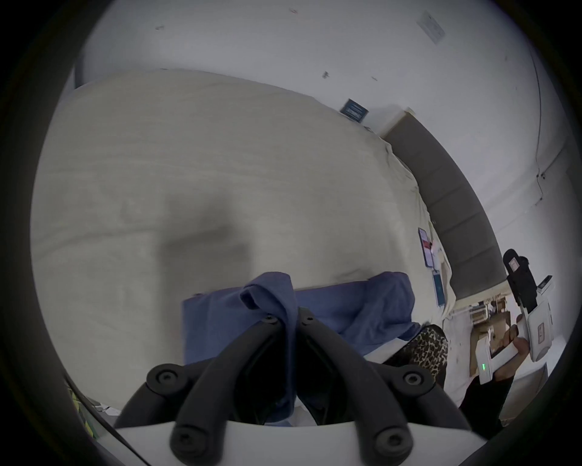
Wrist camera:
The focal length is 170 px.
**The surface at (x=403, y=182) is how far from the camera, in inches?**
27.7 in.

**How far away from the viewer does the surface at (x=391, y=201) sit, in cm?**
55.6 cm.

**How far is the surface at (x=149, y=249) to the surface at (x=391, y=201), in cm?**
69.1 cm.

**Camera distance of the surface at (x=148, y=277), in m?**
0.175 m.

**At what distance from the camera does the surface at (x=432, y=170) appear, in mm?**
667 mm.

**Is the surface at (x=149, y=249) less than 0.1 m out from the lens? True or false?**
False.

